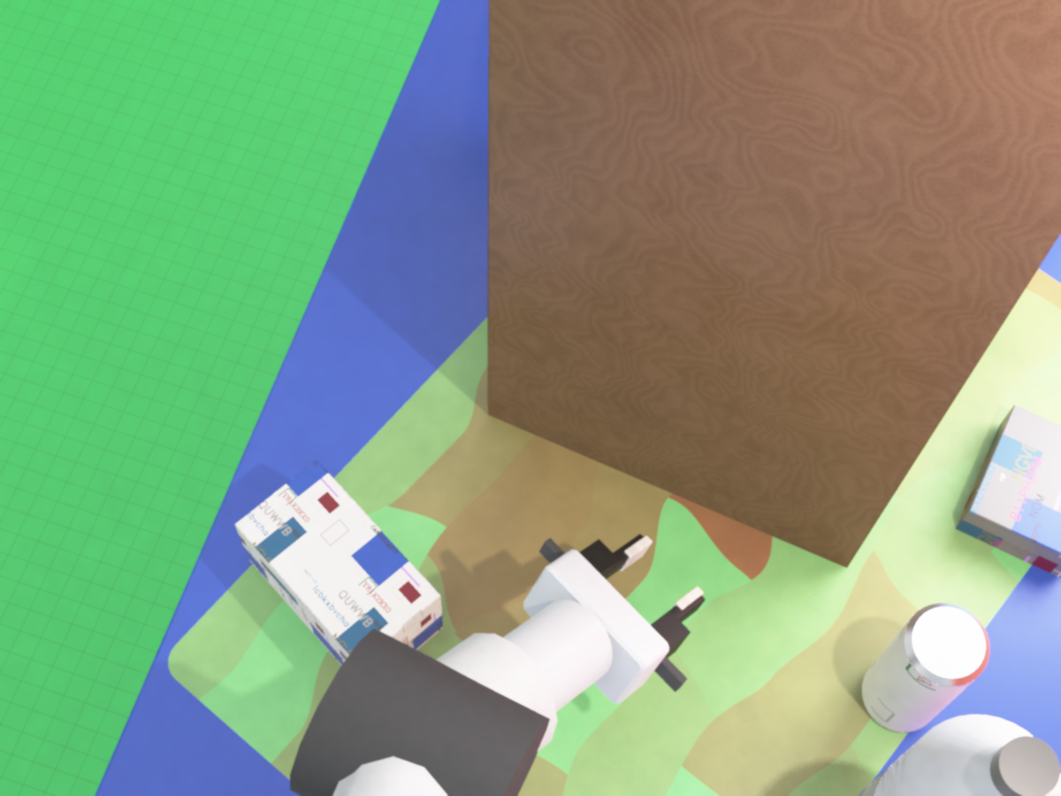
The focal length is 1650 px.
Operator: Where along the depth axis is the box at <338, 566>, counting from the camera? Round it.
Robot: roughly 108 cm
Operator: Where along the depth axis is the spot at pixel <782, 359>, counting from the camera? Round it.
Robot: roughly 95 cm
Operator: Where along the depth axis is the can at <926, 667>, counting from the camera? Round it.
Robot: roughly 100 cm
